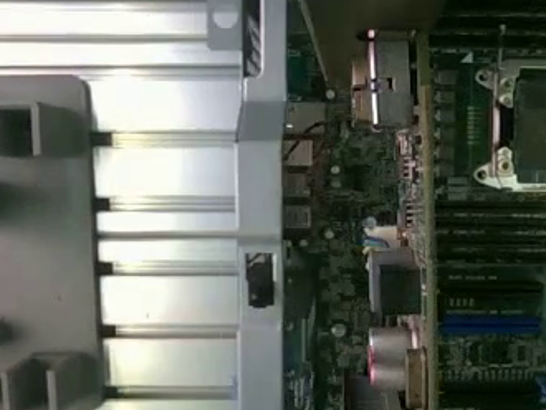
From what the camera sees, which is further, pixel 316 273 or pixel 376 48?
pixel 316 273

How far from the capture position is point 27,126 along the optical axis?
39.5cm

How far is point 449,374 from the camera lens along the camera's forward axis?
37.7 cm

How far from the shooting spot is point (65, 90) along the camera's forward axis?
1.352 feet

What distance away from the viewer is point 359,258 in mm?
380

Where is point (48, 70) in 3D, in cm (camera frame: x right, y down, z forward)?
(-13.4, -8.1, 41.7)

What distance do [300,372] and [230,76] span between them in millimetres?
191

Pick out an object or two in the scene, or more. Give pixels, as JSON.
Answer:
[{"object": "gpu", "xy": [407, 339]}]

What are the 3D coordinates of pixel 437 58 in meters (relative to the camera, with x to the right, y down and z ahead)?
(0.094, -0.084, 0.370)

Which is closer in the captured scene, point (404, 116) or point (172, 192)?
point (404, 116)

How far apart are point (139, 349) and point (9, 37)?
8.09 inches

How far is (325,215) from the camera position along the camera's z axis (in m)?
0.381

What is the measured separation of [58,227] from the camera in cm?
41.6

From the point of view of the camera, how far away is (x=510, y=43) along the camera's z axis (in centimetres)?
36.4

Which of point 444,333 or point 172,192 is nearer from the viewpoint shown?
point 444,333

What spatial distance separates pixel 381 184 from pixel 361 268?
0.051 metres

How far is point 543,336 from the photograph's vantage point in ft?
1.211

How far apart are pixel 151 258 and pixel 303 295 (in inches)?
4.72
